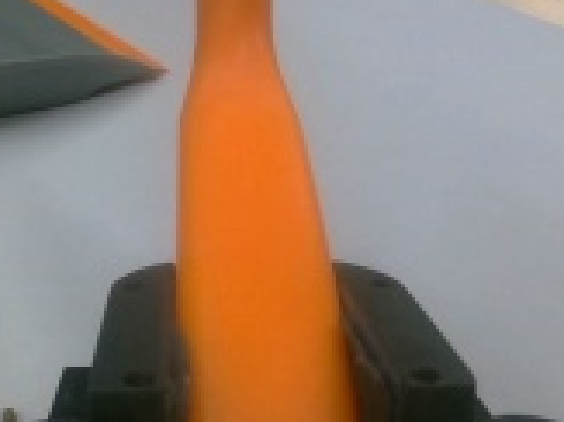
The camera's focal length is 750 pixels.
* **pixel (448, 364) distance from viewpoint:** 8.1 cm
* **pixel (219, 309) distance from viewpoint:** 9.1 cm
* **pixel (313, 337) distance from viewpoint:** 9.0 cm
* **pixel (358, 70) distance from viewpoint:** 34.1 cm
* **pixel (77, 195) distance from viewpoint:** 25.9 cm
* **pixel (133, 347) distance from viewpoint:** 8.3 cm
